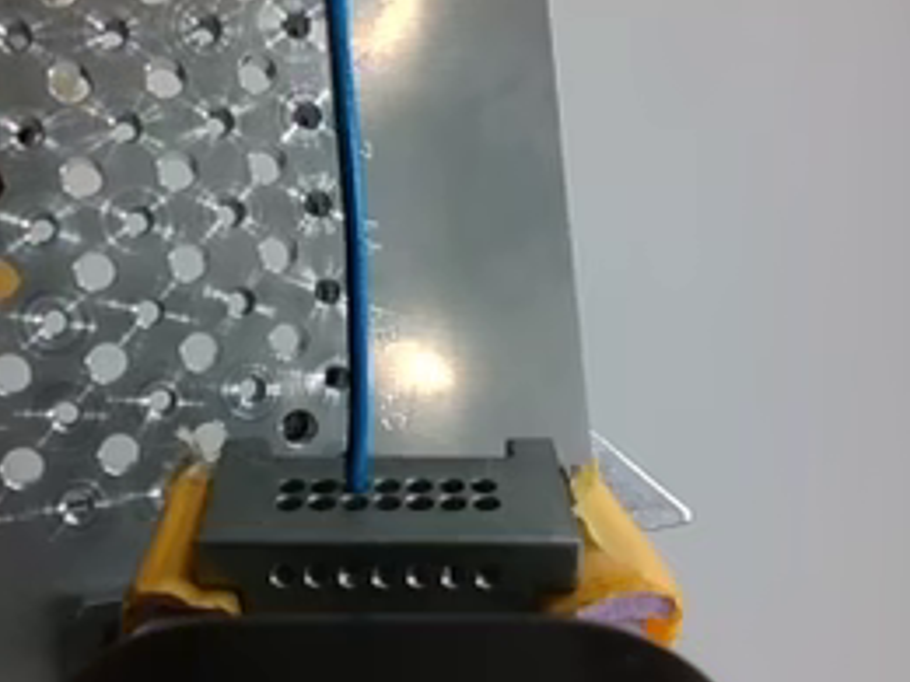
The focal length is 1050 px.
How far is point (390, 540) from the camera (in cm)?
11.0
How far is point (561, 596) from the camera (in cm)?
11.1
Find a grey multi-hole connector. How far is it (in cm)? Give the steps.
Location: (456, 543)
Endpoints: (204, 526), (575, 526)
Apparent size = 575 − 204 = 371 px
Real size ≈ 3.9 cm
Depth = focal length × real size ÷ apparent size = 1050 × 3.9 ÷ 371 = 11.0 cm
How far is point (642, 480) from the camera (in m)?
0.280
